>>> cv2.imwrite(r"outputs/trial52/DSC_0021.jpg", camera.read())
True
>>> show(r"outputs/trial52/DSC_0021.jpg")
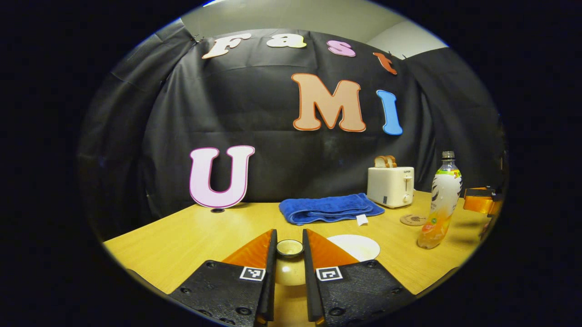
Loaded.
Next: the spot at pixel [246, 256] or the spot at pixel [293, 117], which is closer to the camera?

the spot at pixel [246, 256]

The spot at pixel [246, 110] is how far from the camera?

591 millimetres

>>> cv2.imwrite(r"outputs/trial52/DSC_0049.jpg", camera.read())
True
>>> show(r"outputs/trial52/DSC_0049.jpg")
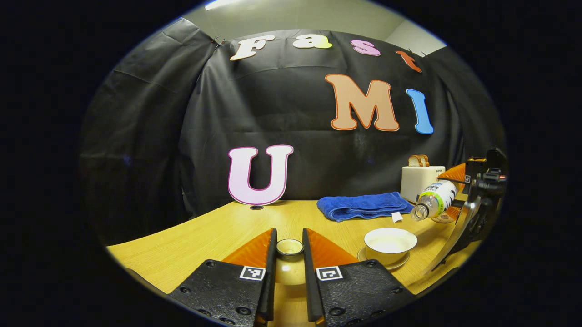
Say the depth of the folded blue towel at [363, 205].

445 millimetres

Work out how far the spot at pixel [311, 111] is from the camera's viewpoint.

607 millimetres

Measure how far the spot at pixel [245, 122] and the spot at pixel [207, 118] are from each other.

204 millimetres

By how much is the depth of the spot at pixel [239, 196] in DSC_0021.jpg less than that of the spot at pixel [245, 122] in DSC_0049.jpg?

106 millimetres

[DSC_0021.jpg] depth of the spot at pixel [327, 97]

581 millimetres

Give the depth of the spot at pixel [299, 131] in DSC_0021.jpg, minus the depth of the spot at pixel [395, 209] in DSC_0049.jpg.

234 millimetres

